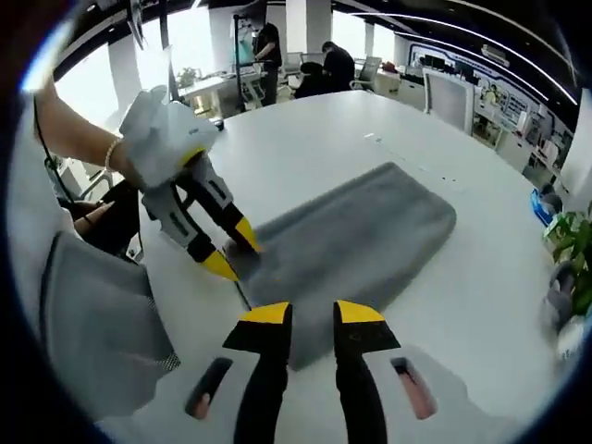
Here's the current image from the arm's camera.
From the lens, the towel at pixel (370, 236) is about 26.0 cm away.
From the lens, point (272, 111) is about 64.3 cm away.
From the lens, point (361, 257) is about 23.8 cm away.
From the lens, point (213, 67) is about 255.0 cm away.
